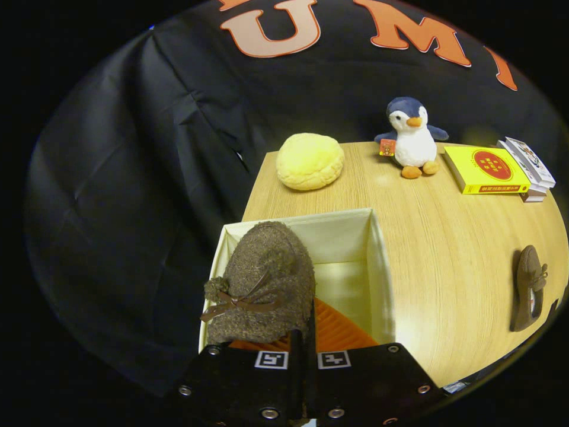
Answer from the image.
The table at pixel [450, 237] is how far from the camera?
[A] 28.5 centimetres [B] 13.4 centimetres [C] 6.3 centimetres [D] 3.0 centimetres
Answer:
A
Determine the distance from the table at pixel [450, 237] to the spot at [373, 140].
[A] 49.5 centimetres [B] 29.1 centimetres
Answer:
A
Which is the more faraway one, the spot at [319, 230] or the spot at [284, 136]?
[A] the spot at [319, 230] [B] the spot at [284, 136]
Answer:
B
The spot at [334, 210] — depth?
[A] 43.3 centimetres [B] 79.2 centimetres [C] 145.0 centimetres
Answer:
A
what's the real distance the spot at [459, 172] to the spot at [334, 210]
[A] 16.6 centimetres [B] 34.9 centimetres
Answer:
B
